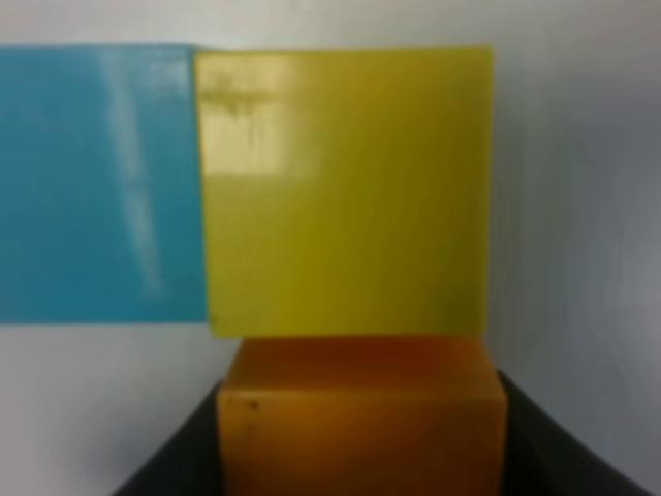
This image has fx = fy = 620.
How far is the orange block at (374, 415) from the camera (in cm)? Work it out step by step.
Actual span ≈ 4.3 cm
Opposite edges: (218, 415), (505, 415)
Span in the image = 505 − 218 = 287 px
Distance = focal length × actual span / span in the image = 620 × 4.3 / 287 = 9.3 cm
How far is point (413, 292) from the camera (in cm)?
8.6
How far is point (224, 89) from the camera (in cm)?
8.1
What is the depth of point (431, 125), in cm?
8.2
